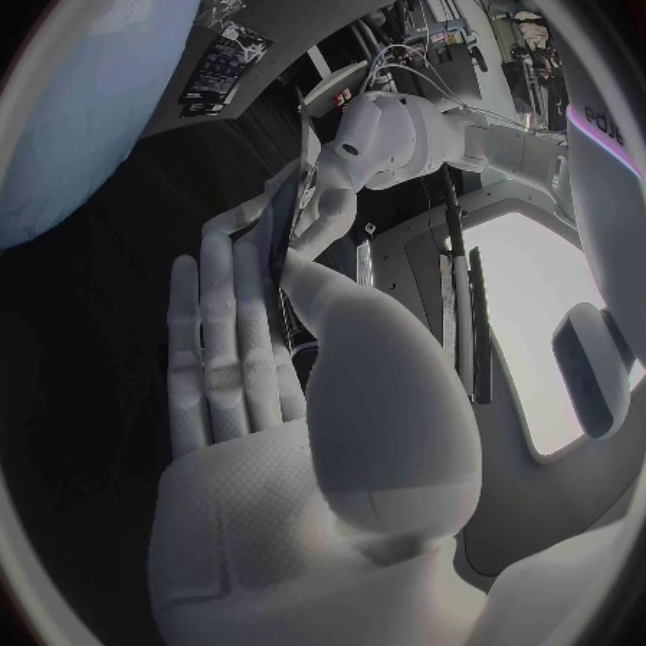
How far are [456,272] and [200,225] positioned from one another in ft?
3.163

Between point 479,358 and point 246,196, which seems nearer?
point 479,358

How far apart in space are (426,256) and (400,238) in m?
0.589

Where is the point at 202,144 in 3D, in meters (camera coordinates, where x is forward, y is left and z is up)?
(0.731, 0.627, 0.759)

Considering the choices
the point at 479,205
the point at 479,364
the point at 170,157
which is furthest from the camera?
the point at 479,205

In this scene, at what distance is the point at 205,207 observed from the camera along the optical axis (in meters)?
0.712

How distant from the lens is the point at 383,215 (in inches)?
108.46

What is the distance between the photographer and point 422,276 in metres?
1.952

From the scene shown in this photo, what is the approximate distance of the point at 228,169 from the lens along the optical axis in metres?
0.880

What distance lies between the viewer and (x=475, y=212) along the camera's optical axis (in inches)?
78.21

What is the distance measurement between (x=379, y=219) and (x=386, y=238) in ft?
0.937

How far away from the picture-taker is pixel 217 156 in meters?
0.823

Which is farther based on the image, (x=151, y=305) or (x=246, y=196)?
(x=246, y=196)

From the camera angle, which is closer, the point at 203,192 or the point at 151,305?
the point at 151,305

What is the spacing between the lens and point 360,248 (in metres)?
2.933

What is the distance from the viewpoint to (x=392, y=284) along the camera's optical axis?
214.4cm

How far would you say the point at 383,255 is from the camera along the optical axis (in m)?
2.527

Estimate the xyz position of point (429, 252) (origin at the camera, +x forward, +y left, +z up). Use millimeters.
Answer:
(2103, -1302, 696)

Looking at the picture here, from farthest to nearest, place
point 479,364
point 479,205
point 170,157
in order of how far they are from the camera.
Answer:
1. point 479,205
2. point 170,157
3. point 479,364

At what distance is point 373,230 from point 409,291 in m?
1.304

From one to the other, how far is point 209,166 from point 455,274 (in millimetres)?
1139

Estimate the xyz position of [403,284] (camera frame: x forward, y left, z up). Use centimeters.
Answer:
(204.6, -90.6, 35.3)

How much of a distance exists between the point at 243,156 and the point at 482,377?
1495 millimetres
